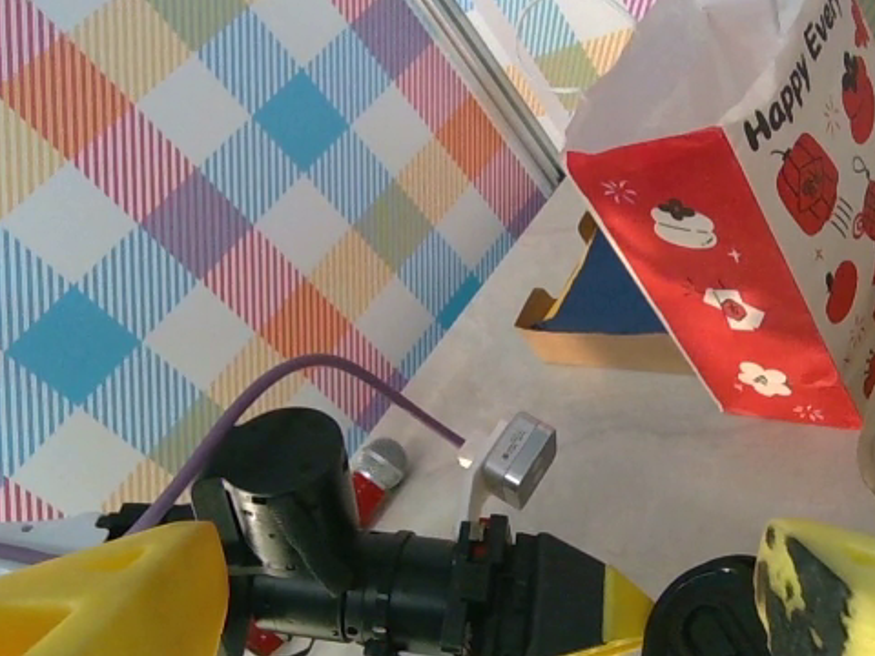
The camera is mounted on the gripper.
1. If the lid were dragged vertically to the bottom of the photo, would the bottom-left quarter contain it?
no
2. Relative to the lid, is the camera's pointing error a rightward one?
no
